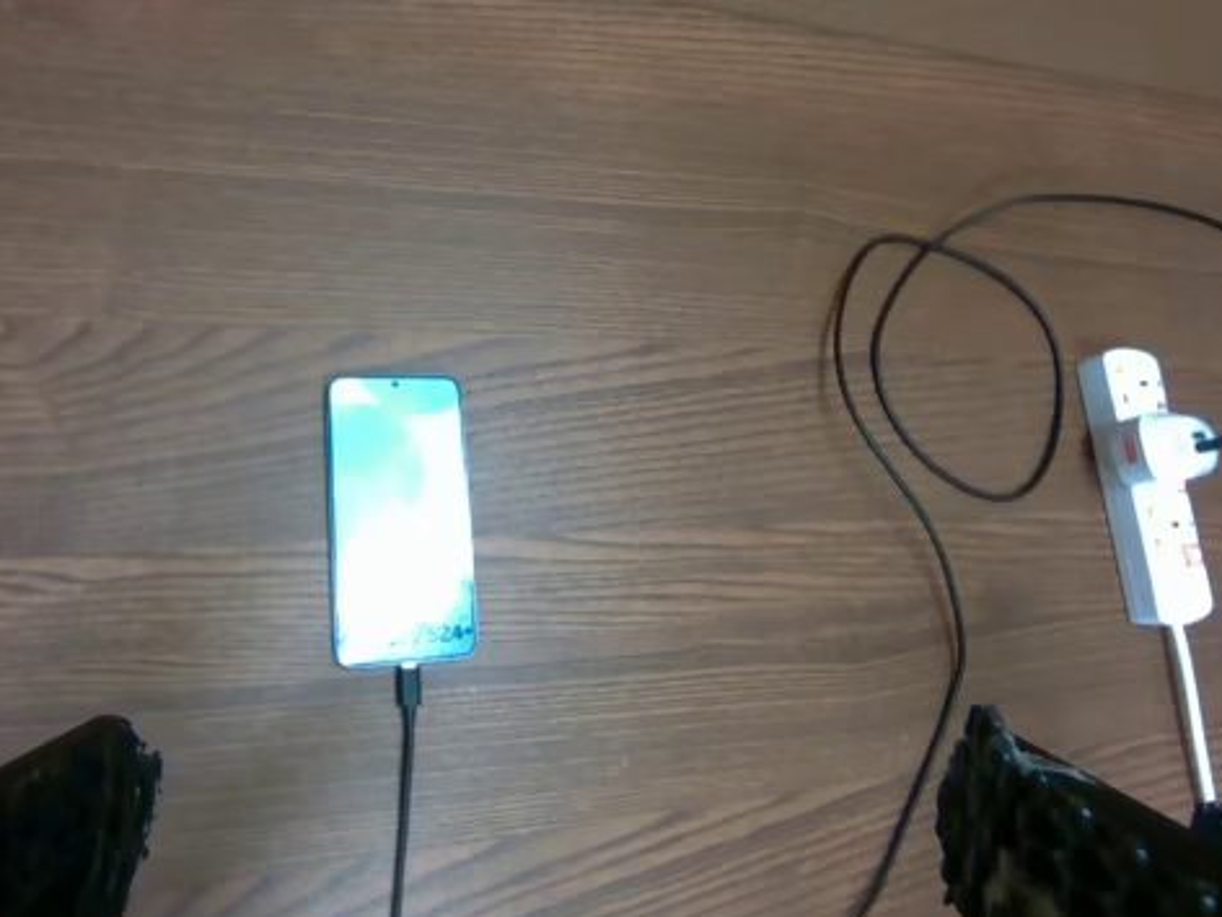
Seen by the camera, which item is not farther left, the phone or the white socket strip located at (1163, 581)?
the white socket strip
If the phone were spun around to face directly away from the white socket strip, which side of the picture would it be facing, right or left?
left
